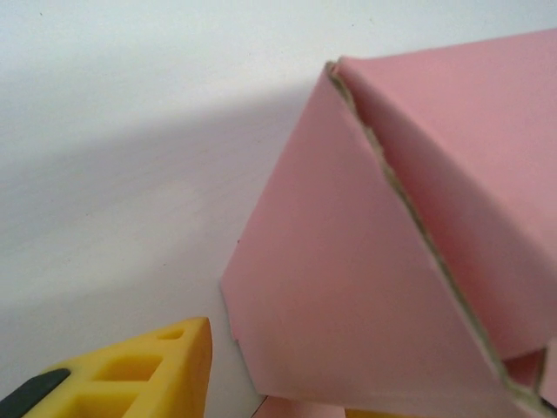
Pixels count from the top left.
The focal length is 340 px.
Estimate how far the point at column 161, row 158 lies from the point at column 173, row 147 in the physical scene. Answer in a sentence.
Measured point to point, the point at column 173, row 147 and the point at column 161, row 158 are 0.8cm apart.
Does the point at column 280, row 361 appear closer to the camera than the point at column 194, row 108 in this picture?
yep
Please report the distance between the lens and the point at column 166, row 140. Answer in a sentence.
The estimated depth of the point at column 166, row 140 from the camera is 14.6cm.
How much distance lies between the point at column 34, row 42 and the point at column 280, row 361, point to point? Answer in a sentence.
The actual distance between the point at column 34, row 42 and the point at column 280, row 361 is close to 16.4cm.
